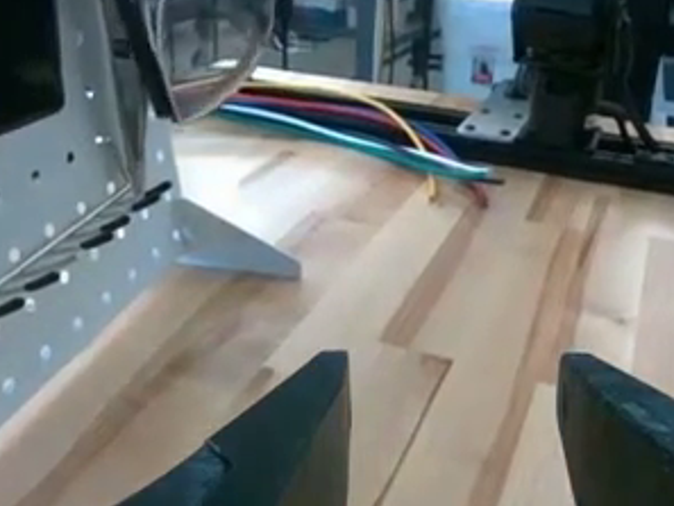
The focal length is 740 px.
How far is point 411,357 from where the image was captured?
379 millimetres

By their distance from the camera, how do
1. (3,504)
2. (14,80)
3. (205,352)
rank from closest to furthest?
(14,80) → (3,504) → (205,352)

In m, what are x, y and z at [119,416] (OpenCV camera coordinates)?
(-0.097, 0.073, 0.338)

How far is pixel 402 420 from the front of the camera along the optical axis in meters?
0.334

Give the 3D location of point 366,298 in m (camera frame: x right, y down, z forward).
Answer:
(0.018, 0.026, 0.428)

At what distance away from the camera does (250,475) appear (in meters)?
0.069

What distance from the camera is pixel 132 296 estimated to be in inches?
16.23

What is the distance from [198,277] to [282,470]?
38.6 cm

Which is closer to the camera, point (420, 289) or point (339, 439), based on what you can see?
point (339, 439)

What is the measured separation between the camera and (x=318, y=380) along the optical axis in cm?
9.5

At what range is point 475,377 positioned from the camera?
0.363 meters

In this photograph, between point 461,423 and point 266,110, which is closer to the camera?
point 461,423

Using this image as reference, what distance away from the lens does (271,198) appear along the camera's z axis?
0.550 m

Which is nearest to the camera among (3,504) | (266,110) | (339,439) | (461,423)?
(339,439)

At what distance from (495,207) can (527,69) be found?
5.17 inches

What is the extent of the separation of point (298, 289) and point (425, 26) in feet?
9.717

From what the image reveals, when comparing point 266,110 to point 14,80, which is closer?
point 14,80

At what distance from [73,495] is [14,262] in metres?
0.099

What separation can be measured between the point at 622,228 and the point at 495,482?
0.914 feet

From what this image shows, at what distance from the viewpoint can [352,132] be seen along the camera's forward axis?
65.6cm

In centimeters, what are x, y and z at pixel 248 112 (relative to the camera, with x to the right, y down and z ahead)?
(-7.8, -12.7, 67.0)

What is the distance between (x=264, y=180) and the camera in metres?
0.580

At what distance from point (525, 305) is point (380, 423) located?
0.439ft
